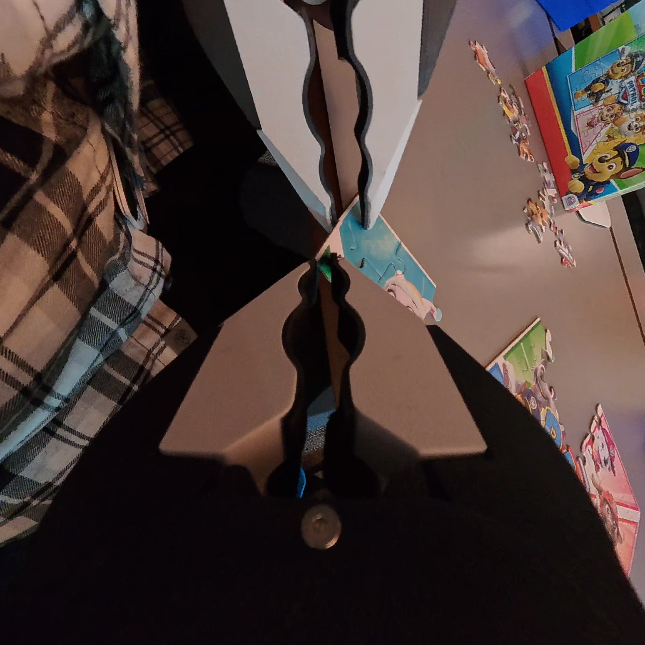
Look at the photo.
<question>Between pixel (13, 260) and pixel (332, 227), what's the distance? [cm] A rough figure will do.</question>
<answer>12</answer>
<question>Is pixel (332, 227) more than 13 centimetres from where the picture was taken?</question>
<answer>yep</answer>
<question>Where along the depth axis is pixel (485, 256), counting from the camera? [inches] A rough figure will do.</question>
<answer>10</answer>
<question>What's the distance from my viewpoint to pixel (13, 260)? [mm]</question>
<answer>96</answer>
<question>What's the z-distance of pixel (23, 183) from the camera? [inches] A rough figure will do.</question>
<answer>4</answer>
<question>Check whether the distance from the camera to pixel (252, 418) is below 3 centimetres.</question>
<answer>nope</answer>
